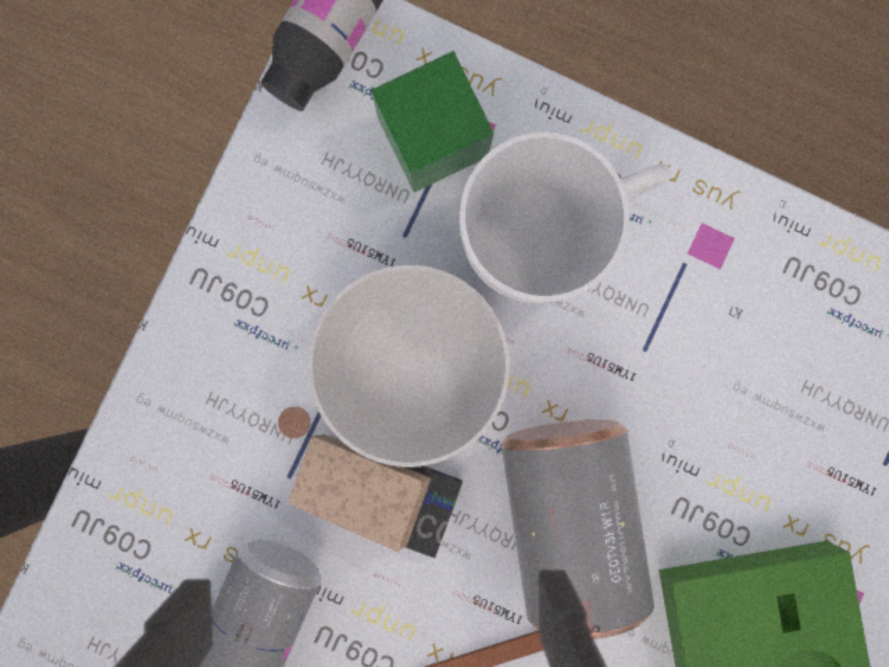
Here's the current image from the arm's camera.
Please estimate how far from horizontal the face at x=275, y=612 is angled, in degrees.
24 deg
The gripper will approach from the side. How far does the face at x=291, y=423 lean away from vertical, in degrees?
90 deg
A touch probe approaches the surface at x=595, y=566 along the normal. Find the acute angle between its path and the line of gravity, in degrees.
1 deg
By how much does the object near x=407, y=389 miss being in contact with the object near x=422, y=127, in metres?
0.053 m
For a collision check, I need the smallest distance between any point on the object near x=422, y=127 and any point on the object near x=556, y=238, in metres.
0.014 m
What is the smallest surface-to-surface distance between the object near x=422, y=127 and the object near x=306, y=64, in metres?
0.031 m
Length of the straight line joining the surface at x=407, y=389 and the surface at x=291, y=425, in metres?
0.078 m
